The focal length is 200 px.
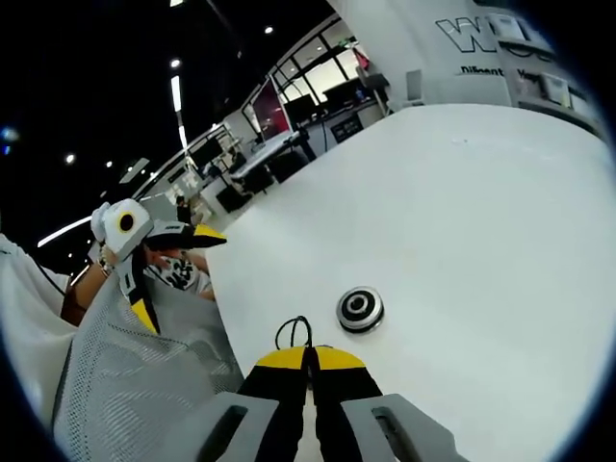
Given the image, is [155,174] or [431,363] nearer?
[431,363]

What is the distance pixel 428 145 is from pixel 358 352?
0.460 meters

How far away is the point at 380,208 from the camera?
290 mm

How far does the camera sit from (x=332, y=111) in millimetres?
1932

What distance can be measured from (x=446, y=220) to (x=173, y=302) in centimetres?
39.7

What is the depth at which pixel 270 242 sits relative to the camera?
14.70 inches

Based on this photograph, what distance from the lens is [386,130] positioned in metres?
0.612

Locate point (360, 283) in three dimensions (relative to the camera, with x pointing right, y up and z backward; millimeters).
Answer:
(53, -40, -210)

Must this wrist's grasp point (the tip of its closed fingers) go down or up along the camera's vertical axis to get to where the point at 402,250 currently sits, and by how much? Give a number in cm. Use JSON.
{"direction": "up", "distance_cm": 5.6}

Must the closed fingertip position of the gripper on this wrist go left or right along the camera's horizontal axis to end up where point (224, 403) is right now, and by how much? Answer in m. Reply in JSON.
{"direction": "left", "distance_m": 0.031}

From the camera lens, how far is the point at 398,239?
22.8cm

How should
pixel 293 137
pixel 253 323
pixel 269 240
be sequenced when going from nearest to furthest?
pixel 253 323 → pixel 269 240 → pixel 293 137

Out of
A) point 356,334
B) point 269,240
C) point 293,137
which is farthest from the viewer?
point 293,137

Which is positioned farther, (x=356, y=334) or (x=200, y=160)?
(x=200, y=160)

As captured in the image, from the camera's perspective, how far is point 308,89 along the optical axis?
307.8cm

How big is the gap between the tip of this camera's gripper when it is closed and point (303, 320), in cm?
8.5

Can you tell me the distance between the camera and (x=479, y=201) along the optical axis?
196 millimetres

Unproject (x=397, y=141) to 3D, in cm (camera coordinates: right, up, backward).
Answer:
(24.2, 28.7, -47.4)

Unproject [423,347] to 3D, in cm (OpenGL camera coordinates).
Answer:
(9.0, -8.1, -12.8)

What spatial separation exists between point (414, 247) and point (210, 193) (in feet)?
12.475

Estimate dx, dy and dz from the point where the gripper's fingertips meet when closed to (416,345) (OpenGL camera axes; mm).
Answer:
(81, -18, -8)

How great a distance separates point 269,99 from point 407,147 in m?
0.525

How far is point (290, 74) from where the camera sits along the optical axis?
119.03 inches

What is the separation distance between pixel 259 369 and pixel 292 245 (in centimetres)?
26.0

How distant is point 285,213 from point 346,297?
0.294 m

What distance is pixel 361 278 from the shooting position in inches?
8.42

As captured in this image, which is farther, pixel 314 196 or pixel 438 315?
pixel 314 196
